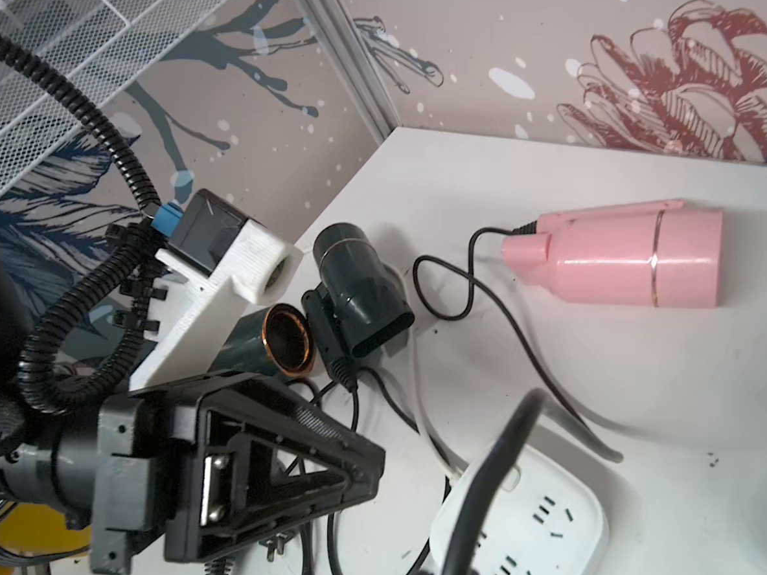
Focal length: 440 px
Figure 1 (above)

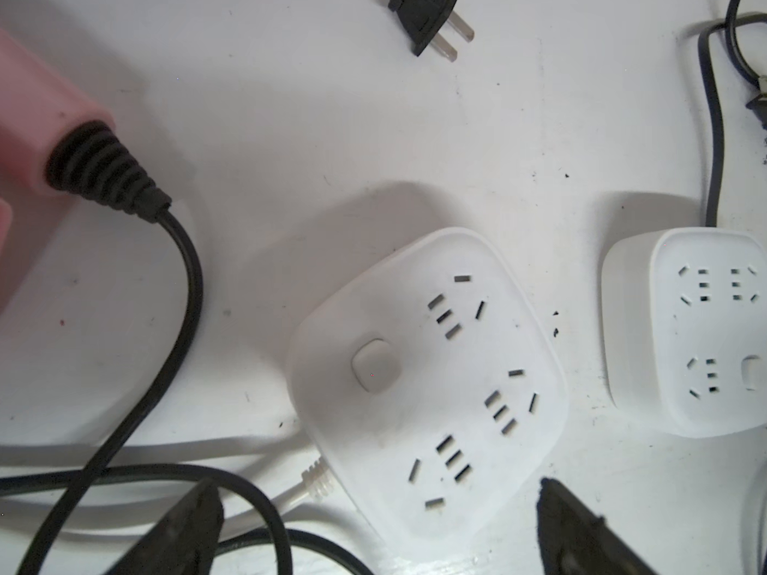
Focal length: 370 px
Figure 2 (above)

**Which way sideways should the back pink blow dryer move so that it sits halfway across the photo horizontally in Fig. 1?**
left

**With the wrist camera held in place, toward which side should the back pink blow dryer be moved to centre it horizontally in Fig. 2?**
right

